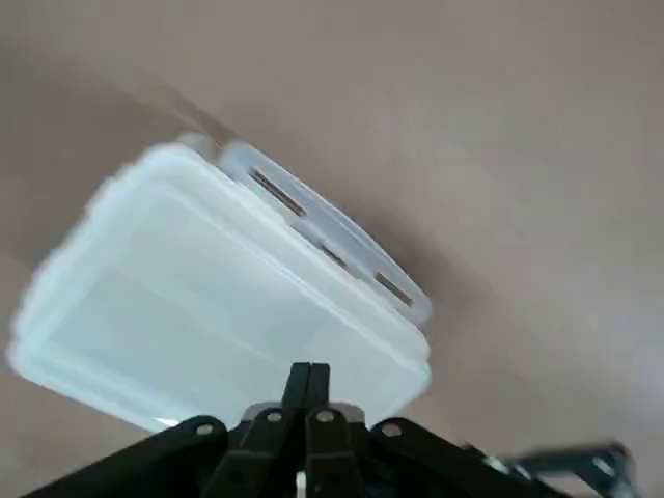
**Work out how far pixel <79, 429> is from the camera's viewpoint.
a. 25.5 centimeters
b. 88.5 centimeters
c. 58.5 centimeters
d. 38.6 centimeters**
d

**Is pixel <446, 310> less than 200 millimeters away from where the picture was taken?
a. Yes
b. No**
b

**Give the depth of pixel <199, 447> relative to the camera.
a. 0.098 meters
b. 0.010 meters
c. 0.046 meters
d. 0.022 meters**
a

